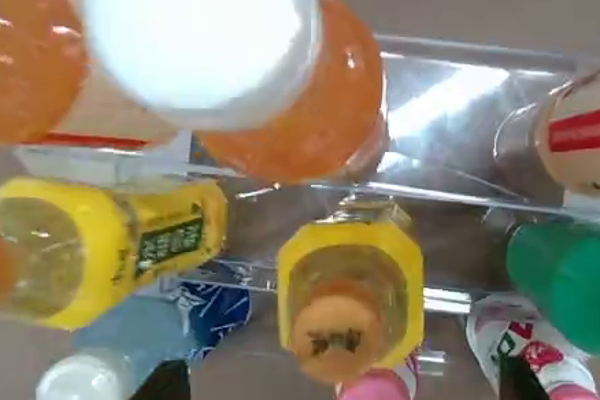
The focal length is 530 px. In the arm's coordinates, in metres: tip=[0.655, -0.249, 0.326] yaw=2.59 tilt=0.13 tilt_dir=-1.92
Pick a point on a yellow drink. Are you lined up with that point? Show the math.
Yellow drink: at (345, 303)
Spot straight below the gripper: (351, 354)
Offset right in the picture ≈ -0.002 m
Offset up in the picture ≈ 0.015 m
Picture right, in the arm's axes = (cos(yaw), sin(yaw)) = (cos(2.59), sin(2.59)) = (-0.852, 0.524)
Picture up, in the arm's axes = (-sin(yaw), cos(yaw)) = (-0.524, -0.852)
Move = offset right * picture right + offset up * picture up = -0.002 * (-0.852, 0.524) + 0.015 * (-0.524, -0.852) = (-0.006, -0.014) m
Target = tip + move = (0.655, -0.249) + (-0.006, -0.014) = (0.649, -0.263) m
Length of the move = sqrt((-0.006)^2 + (-0.014)^2) = 0.015 m
Lined up (within 0.02 m)? 0.015 < 0.02, so yes
